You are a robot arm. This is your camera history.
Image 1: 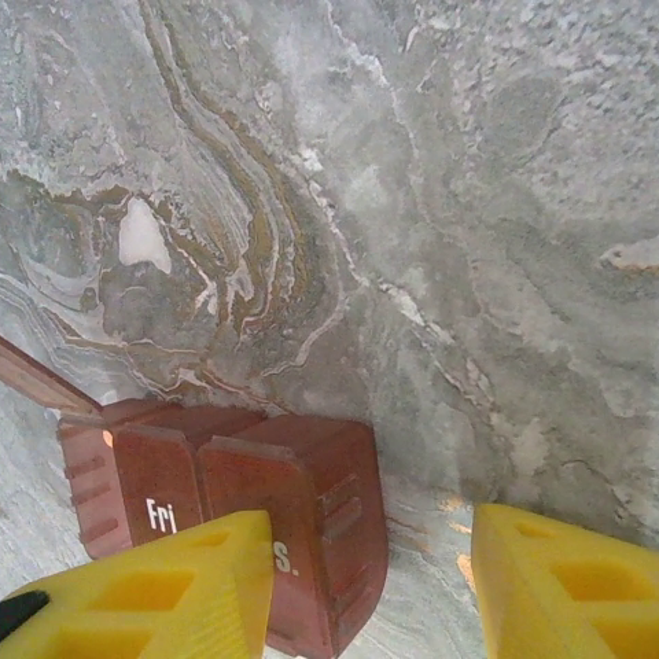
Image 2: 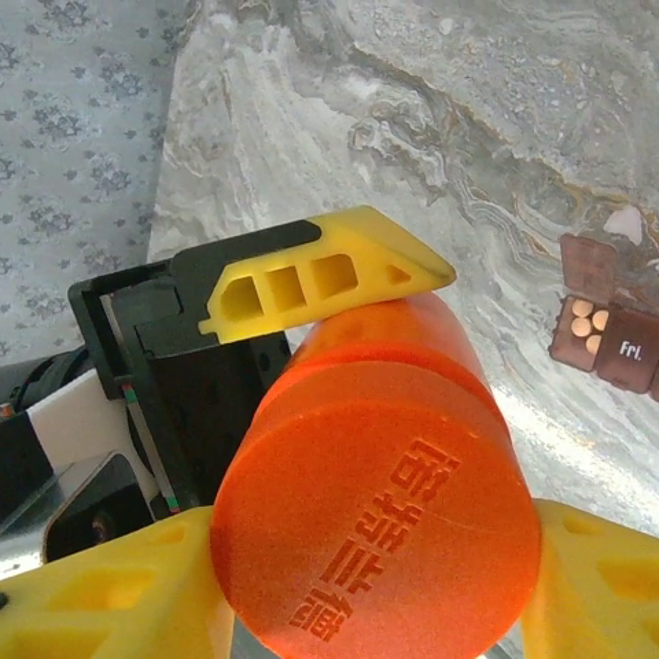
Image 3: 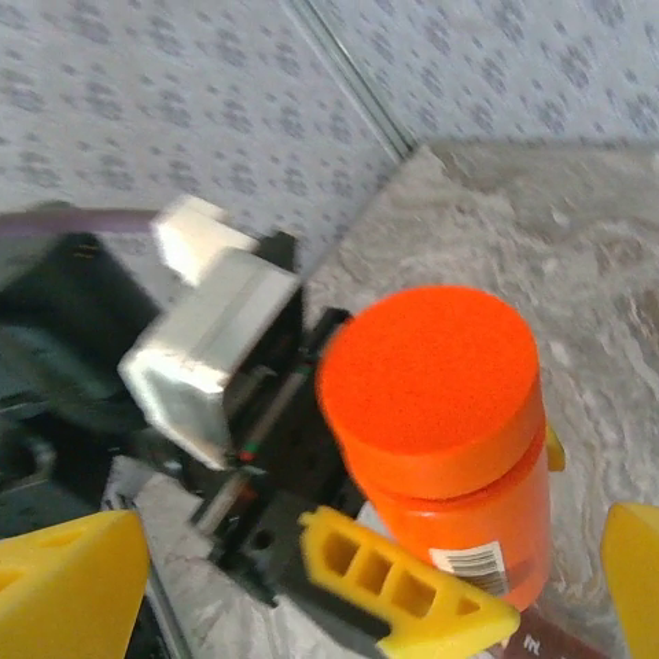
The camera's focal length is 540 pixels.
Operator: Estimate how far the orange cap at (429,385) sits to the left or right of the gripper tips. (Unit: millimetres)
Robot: 12 to the right
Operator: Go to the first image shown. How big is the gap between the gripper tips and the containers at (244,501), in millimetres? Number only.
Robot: 24
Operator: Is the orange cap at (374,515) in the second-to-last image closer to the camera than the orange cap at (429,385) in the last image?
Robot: Yep
